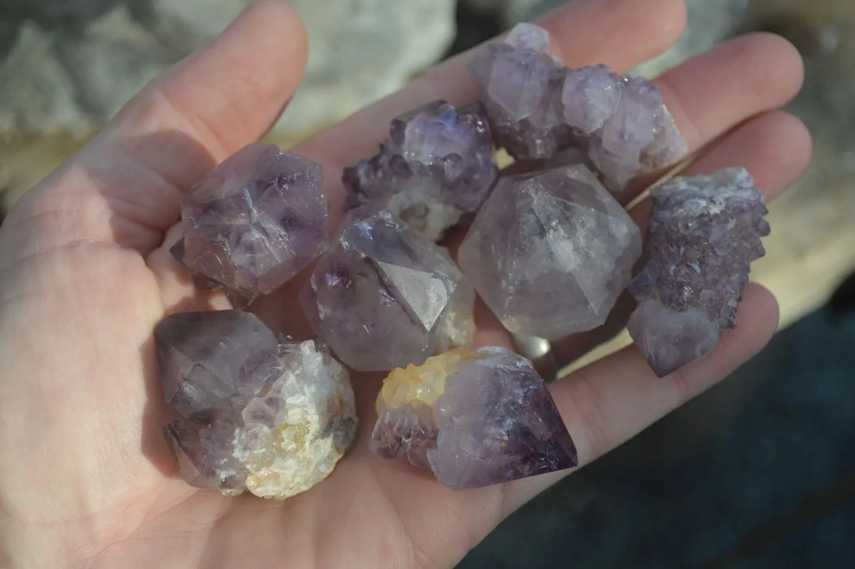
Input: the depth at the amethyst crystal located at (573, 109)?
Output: From the lens, the amethyst crystal located at (573, 109) is about 24.1 cm away.
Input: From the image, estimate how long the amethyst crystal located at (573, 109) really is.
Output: Measured along its longest side, the amethyst crystal located at (573, 109) is about 4.7 cm.
